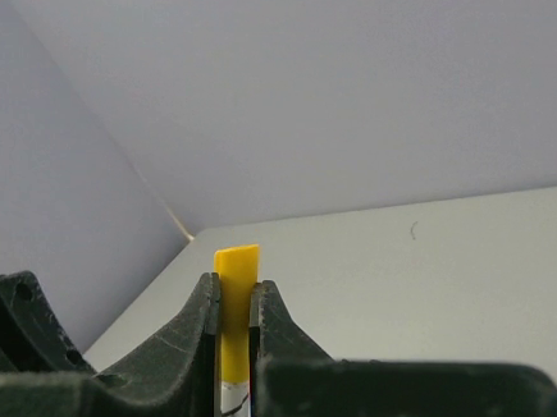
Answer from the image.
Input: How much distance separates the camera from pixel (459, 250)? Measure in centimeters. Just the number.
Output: 53.5
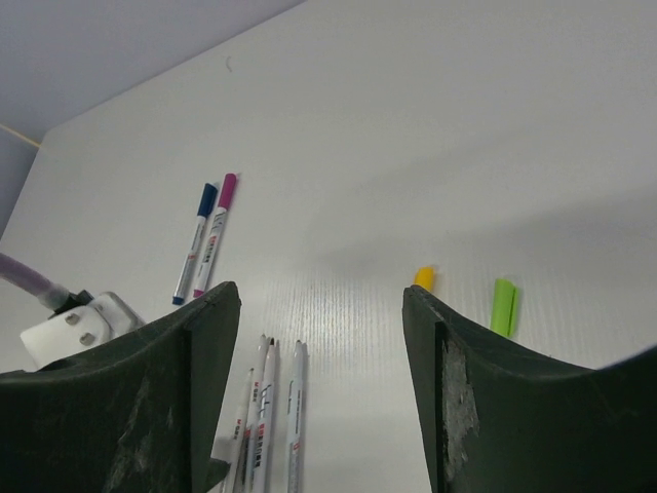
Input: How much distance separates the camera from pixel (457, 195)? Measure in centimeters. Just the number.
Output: 31.7
